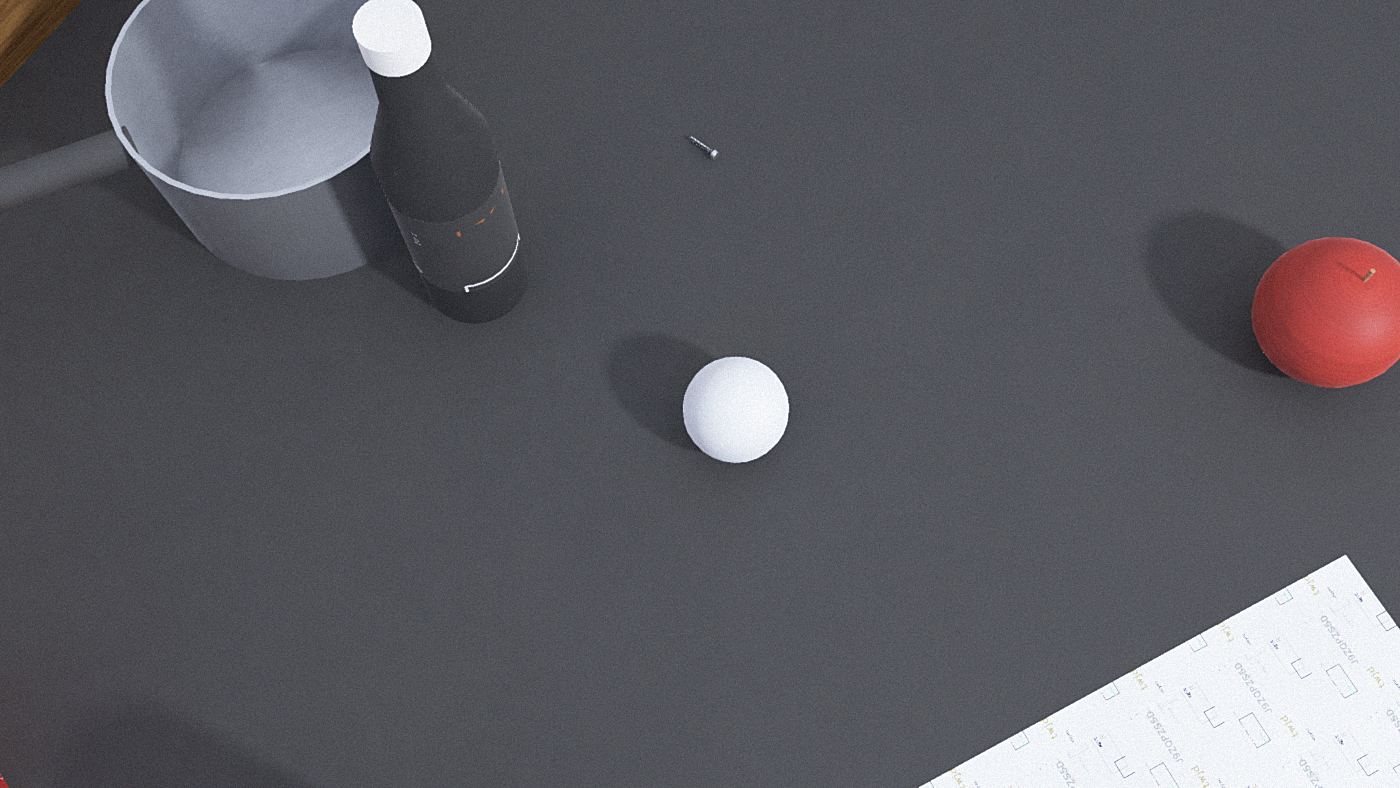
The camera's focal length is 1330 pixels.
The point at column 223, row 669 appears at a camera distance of 69.2 centimeters.
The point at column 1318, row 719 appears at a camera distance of 67.5 centimeters.
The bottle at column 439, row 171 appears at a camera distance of 63.0 centimeters.
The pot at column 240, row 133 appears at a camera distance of 81.5 centimeters.
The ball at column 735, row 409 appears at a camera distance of 68.6 centimeters.
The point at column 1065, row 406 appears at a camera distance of 74.4 centimeters.
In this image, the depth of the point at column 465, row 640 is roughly 69.6 centimeters.
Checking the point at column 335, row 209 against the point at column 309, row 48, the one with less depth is the point at column 335, row 209.
